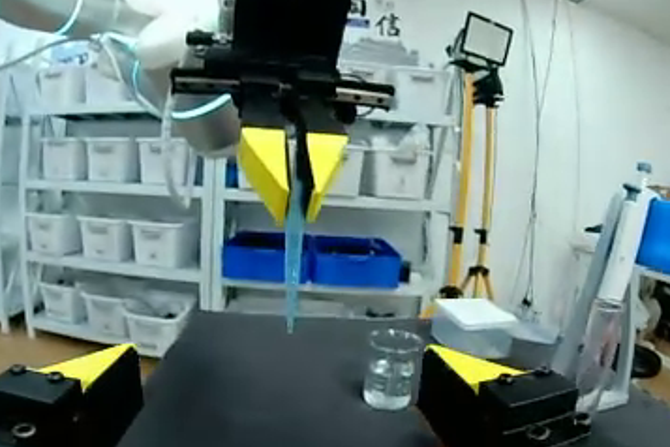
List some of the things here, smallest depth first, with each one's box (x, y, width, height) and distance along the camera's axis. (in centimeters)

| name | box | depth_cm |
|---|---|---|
| clear glass flask | [362, 329, 62, 80] | 40.6 |
| white storage bin | [372, 137, 58, 62] | 177.0 |
| white storage bin | [122, 293, 73, 62] | 177.5 |
| blue plastic bin | [312, 237, 90, 52] | 178.6 |
| blue plastic bin | [223, 231, 89, 53] | 182.1 |
| white storage bin | [36, 62, 50, 49] | 189.8 |
| white storage bin | [131, 220, 68, 49] | 191.2 |
| white storage bin | [137, 137, 53, 47] | 192.0 |
| white storage bin | [26, 212, 55, 43] | 193.0 |
| white metal shelf | [26, 252, 177, 32] | 193.7 |
| white storage bin | [77, 216, 54, 45] | 194.1 |
| white storage bin | [84, 137, 55, 45] | 195.1 |
| white storage bin | [41, 137, 45, 43] | 196.5 |
| white storage bin | [39, 282, 47, 41] | 201.5 |

